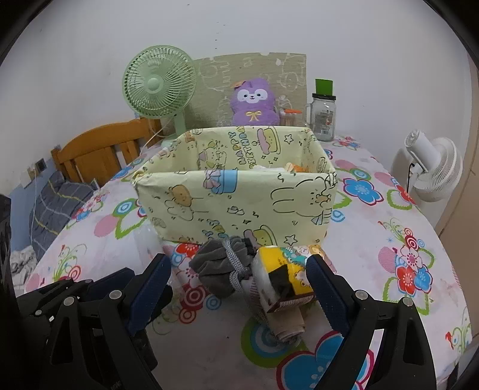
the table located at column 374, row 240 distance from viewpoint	185 mm
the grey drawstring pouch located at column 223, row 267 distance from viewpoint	153 mm
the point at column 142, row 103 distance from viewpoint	391 mm
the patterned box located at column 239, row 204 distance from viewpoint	158 mm
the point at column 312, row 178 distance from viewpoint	131 mm
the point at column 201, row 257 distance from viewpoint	163 mm
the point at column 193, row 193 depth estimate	156 mm
